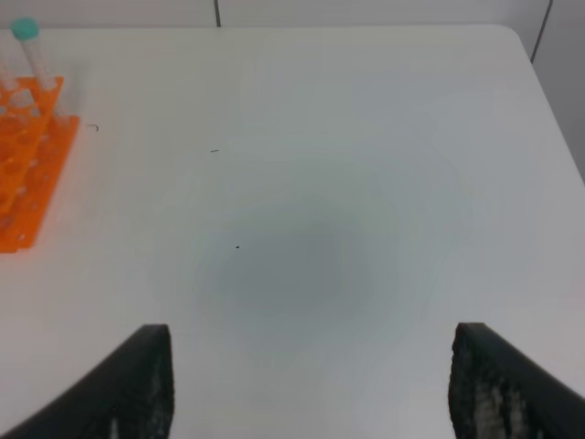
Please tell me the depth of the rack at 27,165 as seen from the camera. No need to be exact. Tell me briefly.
Somewhere near 44 cm.
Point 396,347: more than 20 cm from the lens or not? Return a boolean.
true
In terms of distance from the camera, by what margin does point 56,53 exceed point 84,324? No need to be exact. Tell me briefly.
24 cm.
